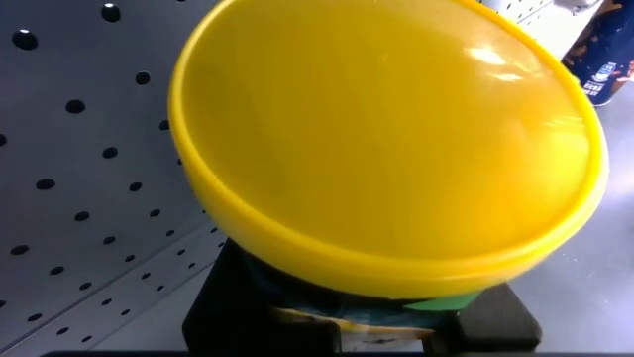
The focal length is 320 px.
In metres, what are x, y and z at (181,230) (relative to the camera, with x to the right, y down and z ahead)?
(-0.089, 0.030, 0.213)

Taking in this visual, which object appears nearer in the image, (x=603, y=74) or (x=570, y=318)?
(x=570, y=318)

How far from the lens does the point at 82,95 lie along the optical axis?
0.128 m

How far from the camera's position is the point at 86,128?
13.6cm

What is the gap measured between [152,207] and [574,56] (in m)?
0.417

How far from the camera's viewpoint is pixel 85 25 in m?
0.115

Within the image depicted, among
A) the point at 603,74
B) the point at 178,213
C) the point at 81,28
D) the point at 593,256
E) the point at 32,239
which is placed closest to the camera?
the point at 81,28

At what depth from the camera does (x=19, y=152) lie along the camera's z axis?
0.409 ft

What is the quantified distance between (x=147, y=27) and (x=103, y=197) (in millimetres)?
86

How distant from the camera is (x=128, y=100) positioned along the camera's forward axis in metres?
0.139

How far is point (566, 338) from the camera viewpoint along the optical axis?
209 mm

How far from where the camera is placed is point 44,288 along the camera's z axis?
0.175 m

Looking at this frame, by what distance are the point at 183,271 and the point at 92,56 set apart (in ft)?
0.539

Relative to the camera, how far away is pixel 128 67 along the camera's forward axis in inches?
5.17

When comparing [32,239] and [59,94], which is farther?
[32,239]

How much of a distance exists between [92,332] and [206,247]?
0.090 meters

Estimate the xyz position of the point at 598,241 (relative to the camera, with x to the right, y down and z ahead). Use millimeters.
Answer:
(220, 45, 254)

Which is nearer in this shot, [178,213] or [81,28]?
[81,28]

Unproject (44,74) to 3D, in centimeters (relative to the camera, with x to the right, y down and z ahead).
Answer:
(-9.8, -3.9, 11.6)

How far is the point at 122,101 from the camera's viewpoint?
0.138 meters

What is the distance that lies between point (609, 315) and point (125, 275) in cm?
32.0

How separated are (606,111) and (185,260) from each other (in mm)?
445

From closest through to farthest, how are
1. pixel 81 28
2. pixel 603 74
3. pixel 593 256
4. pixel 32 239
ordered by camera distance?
pixel 81 28 → pixel 32 239 → pixel 593 256 → pixel 603 74
